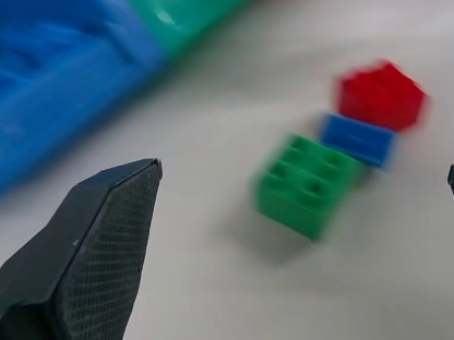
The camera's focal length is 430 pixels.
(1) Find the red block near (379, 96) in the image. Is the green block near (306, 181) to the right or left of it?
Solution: left
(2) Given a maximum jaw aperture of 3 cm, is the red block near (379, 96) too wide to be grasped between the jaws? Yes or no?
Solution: Yes.
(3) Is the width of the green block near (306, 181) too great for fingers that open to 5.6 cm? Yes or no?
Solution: No.
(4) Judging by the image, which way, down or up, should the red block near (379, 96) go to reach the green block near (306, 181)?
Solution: down
